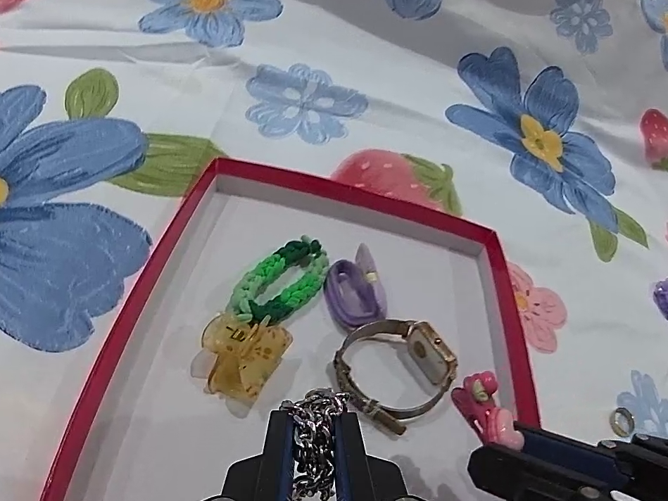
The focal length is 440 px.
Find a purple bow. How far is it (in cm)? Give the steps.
Position in the image: (353, 288)
Endpoints: (325, 297), (379, 278)
Size in the image = sqrt((379 - 325)**2 + (297 - 278)**2) = 57 px
Physical size ~ 3.3 cm
Distance from the camera = focal length * physical size / size in the image = 440 * 3.3 / 57 = 25.5 cm
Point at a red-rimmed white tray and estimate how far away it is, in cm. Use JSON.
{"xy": [149, 444], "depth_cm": 17.7}
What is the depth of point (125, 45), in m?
0.326
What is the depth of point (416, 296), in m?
0.276
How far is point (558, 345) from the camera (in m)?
0.284
